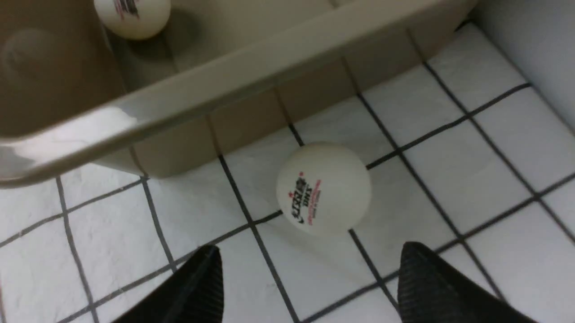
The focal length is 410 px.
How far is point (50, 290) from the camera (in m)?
0.19
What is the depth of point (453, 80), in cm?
21.7
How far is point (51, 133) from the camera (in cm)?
11.6
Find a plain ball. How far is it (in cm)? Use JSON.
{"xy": [324, 183], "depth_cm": 15.8}
